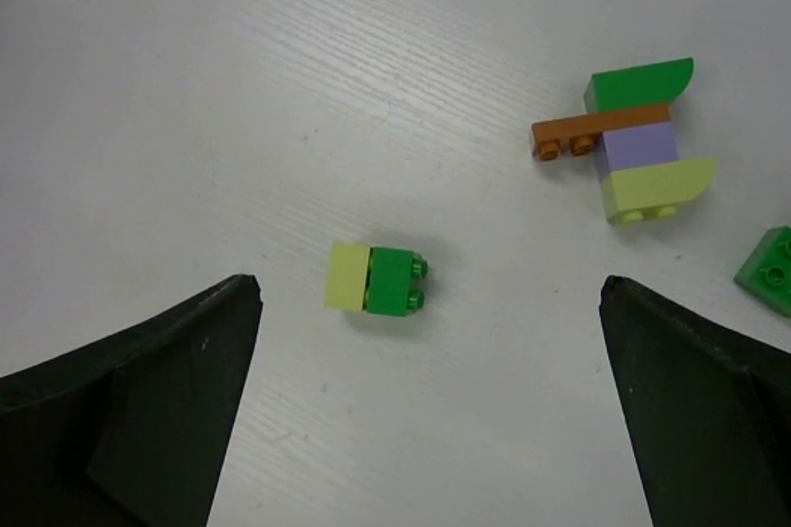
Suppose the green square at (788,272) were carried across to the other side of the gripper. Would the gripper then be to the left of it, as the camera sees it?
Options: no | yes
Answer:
no
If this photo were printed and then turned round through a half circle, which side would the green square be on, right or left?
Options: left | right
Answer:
left
